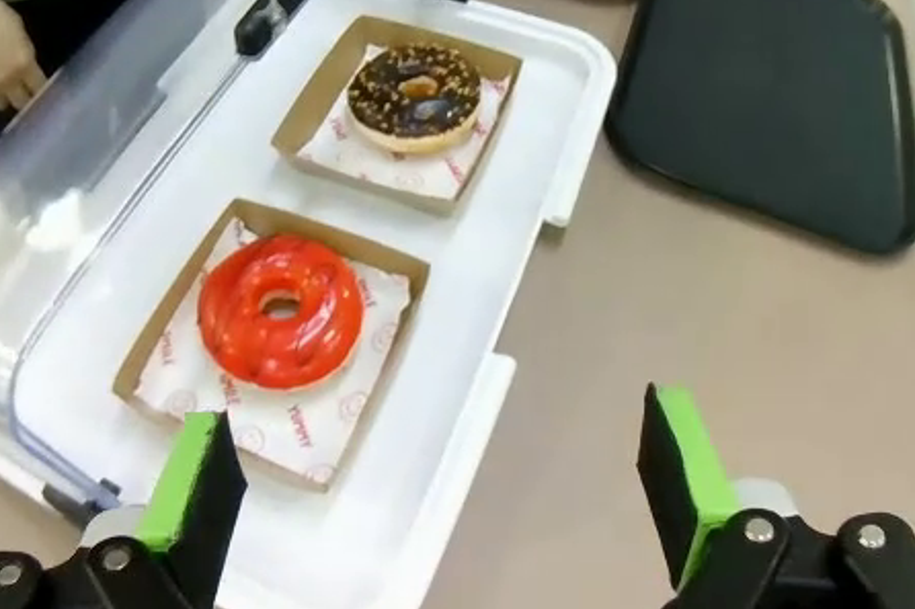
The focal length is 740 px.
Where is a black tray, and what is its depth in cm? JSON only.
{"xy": [762, 91], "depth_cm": 55.0}
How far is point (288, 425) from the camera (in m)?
0.39
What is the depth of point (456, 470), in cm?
36.5
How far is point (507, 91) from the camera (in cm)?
52.6
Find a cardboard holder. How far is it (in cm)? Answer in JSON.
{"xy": [370, 29], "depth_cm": 55.4}
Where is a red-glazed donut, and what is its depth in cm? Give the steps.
Pixel: (269, 351)
Endpoints: (200, 312), (362, 312)
Apparent size = 362 − 200 = 162 px
Physical size ≈ 9.1 cm
Distance from the camera = focal length × physical size ÷ apparent size = 740 × 9.1 ÷ 162 = 41.6 cm
